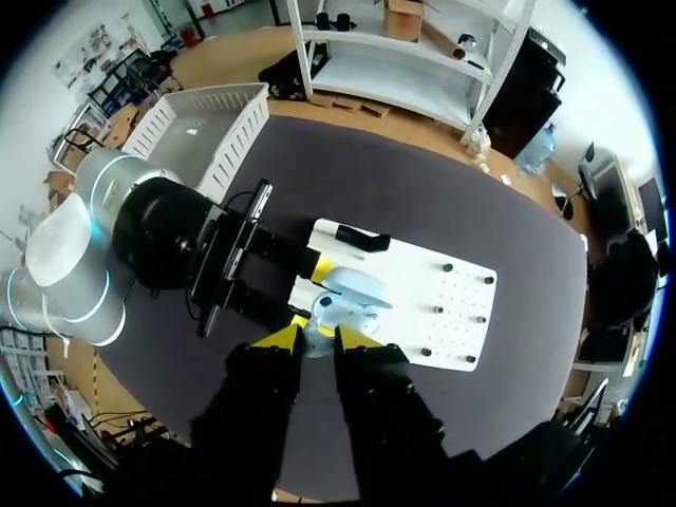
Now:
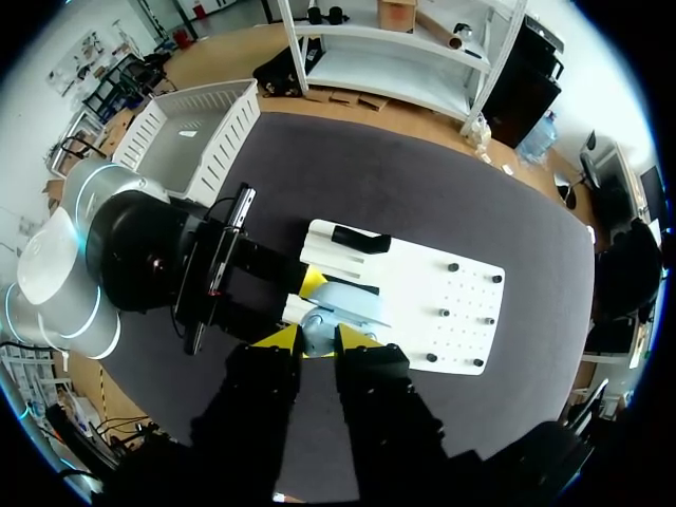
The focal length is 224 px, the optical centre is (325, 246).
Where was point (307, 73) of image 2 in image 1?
[312, 77]
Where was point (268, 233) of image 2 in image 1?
[275, 230]
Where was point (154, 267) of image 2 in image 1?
[182, 249]
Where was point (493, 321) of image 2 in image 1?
[485, 320]
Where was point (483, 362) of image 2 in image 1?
[475, 359]
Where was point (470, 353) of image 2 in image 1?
[463, 349]
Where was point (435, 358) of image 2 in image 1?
[429, 353]
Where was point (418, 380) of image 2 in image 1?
[414, 376]
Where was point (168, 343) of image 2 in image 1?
[171, 334]
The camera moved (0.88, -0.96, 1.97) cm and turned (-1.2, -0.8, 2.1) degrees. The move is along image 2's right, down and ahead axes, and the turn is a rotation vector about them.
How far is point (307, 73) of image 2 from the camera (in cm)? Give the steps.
Same point in image 1: (312, 77)
Lens distortion: too large to triangulate
Depth ≈ 119.2 cm
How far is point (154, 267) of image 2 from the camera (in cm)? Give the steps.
Same point in image 1: (182, 249)
Lens distortion: too large to triangulate
Depth ≈ 9.5 cm
